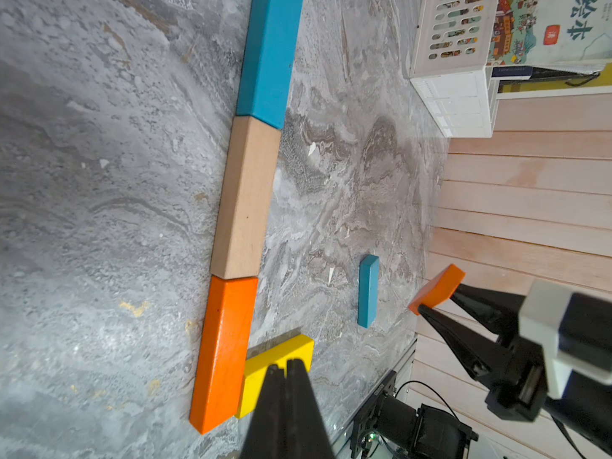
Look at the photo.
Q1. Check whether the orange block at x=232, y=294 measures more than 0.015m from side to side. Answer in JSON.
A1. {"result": true}

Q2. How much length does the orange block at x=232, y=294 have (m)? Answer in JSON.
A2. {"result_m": 0.089}

